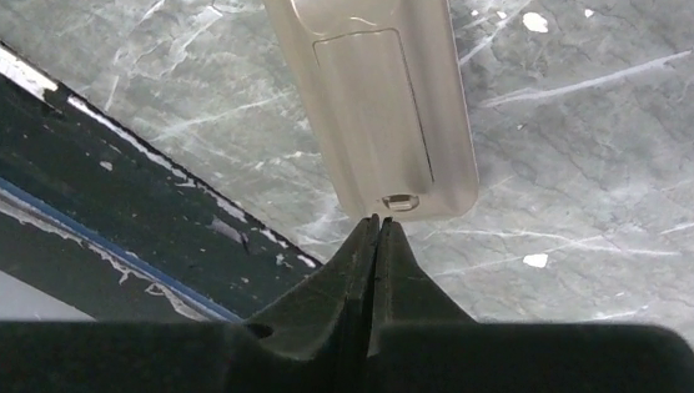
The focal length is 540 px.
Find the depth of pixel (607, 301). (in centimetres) 23.4 centimetres
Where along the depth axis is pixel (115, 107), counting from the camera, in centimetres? 20.1 centimetres
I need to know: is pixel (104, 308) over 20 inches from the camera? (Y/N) N
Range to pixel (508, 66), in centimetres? 16.5 centimetres
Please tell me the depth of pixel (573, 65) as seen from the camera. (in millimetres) 161 millimetres
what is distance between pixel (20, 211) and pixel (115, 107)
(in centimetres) 7.5 centimetres
